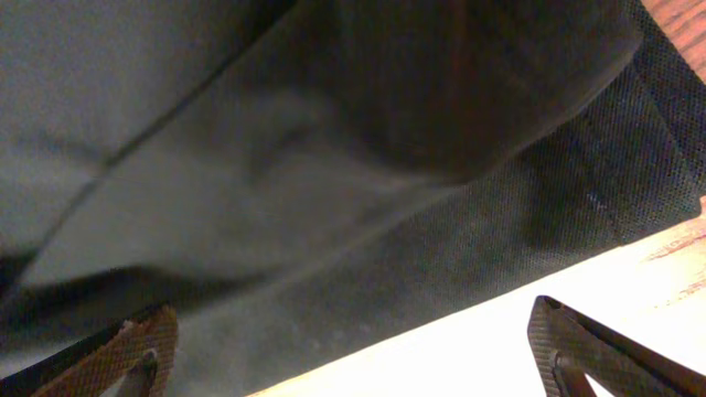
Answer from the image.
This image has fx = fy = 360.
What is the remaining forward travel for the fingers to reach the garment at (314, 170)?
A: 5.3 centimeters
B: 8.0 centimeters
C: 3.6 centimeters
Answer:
A
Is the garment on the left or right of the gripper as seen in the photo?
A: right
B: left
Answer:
B
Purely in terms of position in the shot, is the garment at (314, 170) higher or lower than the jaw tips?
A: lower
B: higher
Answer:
B
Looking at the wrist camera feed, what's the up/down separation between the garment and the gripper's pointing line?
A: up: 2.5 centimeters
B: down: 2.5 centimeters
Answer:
A
